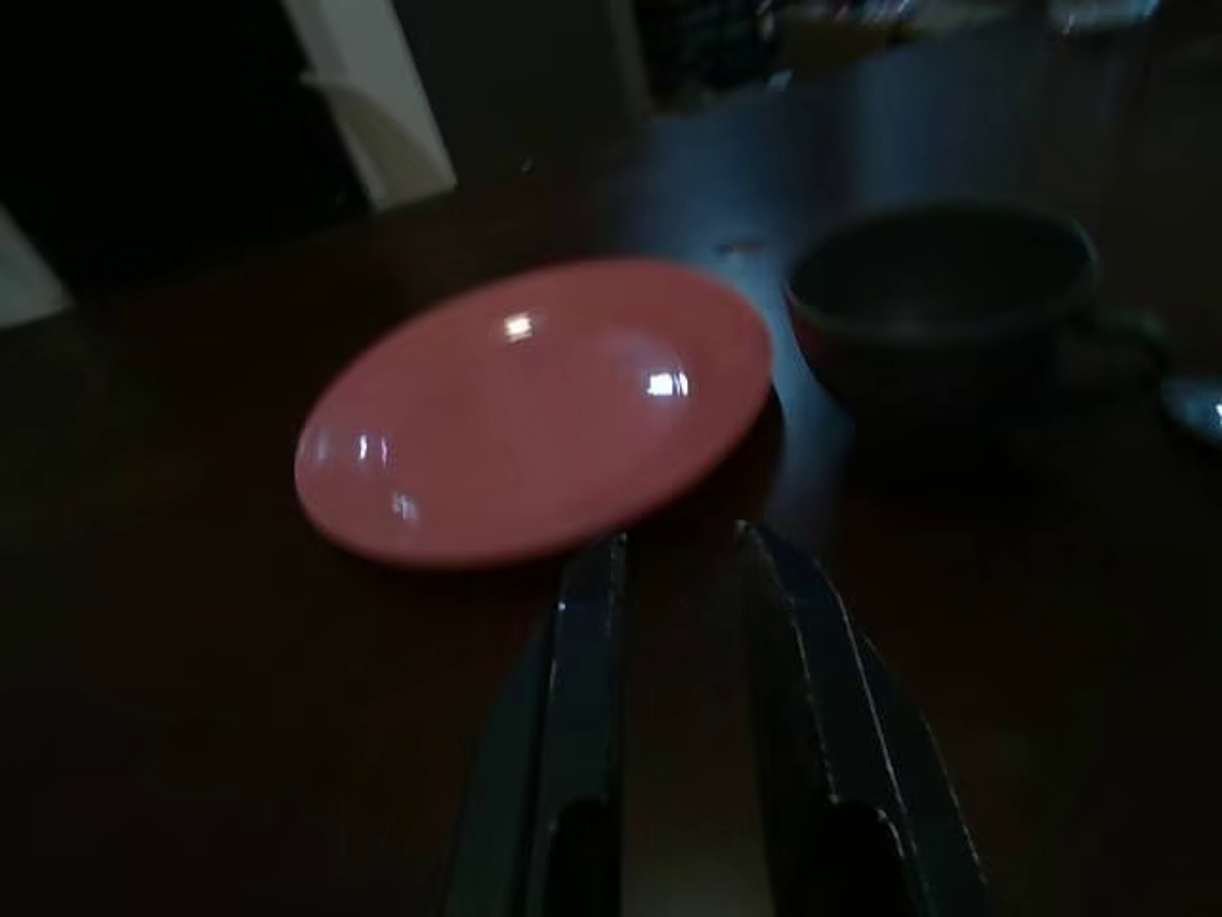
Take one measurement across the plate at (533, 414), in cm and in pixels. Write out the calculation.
Actual span ≈ 19.9 cm
Edge pixels: (298, 493), (769, 336)
Span in the image = √((769 - 298)² + (493 - 336)²) = 496 px
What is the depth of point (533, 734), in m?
0.070
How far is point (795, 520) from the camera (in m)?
0.266
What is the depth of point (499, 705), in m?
0.075
